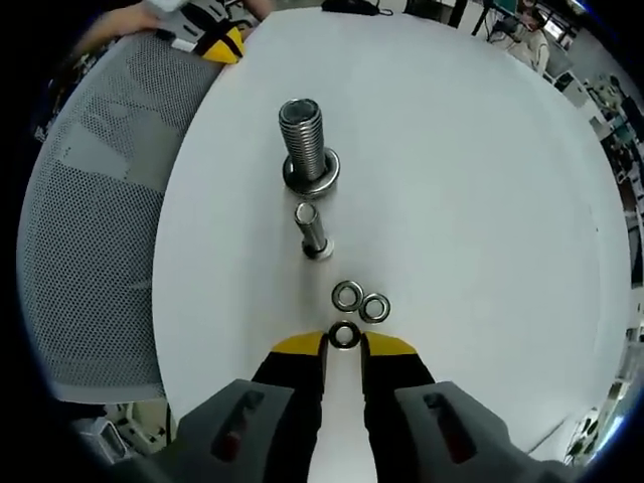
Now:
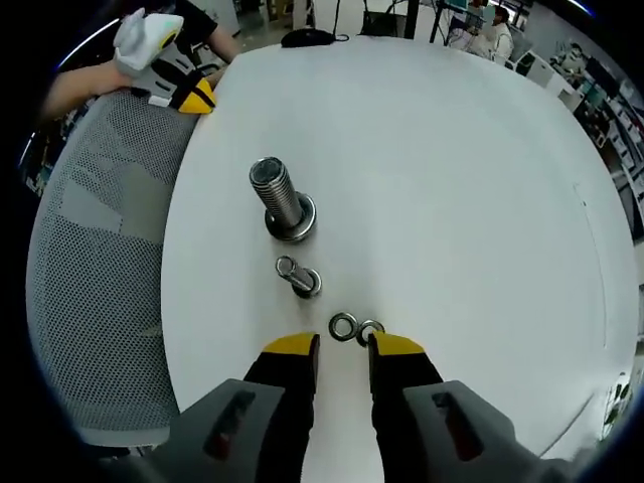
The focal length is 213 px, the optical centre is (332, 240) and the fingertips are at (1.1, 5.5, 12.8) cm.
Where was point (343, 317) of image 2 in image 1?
[348, 286]
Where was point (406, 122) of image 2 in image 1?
[440, 103]
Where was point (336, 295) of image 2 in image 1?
[345, 261]
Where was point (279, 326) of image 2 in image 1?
[281, 289]
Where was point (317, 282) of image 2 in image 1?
[329, 243]
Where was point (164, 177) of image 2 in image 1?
[176, 125]
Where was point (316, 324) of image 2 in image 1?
[320, 289]
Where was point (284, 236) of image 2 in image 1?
[301, 190]
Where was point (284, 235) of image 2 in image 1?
[301, 189]
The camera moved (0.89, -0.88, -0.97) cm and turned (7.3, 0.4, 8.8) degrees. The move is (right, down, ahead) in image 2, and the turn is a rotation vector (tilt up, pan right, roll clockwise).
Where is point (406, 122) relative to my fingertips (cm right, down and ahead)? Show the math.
In image 1: (440, 103)
Lens distortion: too large to triangulate
Estimated depth: about 19.6 cm
Right of the camera: about 8.0 cm
Down from the camera: about -13.0 cm
Offset = (right, down, depth) - fingertips = (8.0, -13.0, 19.6) - (1.1, 5.5, 12.8) = (6.9, -18.5, 6.8) cm
Between the fingers? no
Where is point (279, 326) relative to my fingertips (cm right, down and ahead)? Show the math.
In image 1: (281, 289)
Lens distortion: small
Without the rotation = (281, 289) rotated by (-7.3, -0.4, -8.8) degrees = (288, 326)
Disparity in x = 288 - 279 = 9 px, too small to triangulate
Estimated depth: about 13.4 cm
Right of the camera: about -3.7 cm
Down from the camera: about 5.9 cm
Offset = (right, down, depth) - fingertips = (-3.7, 5.9, 13.4) - (1.1, 5.5, 12.8) = (-4.8, 0.4, 0.6) cm
Between the fingers? maybe
